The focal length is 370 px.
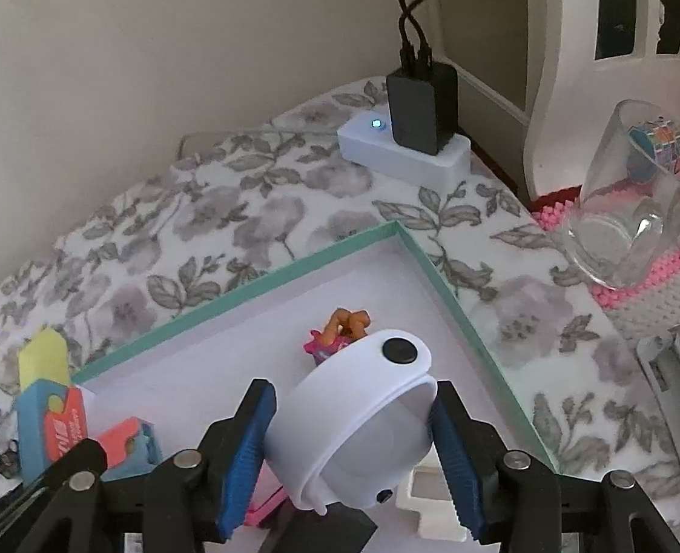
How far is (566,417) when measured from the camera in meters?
0.173

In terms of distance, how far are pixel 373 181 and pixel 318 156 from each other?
0.072 meters

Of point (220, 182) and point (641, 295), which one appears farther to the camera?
point (220, 182)

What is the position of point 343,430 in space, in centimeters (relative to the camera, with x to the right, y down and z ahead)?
(0.1, 3.7, 8.5)

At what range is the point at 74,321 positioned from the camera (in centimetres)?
30.3

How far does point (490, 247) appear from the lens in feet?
0.822

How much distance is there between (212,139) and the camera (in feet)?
1.421

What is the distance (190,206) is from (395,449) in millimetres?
326

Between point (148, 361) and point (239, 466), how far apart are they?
0.708ft

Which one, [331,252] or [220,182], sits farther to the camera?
[220,182]

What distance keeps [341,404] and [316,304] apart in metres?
0.166

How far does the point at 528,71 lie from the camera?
0.271m

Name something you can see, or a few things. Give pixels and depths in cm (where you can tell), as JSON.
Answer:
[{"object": "black plug adapter", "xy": [317, 548], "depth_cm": 14.2}, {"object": "white wristband", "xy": [359, 409], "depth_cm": 8.6}, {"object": "glass", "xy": [638, 203]}, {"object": "black charger", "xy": [417, 130], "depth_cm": 26.2}]

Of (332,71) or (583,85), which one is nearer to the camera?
(583,85)

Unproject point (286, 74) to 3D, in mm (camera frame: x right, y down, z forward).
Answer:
(-68, -253, 417)

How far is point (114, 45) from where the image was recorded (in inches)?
12.29

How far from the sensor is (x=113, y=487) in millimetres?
67

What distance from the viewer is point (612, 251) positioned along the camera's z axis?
200 mm
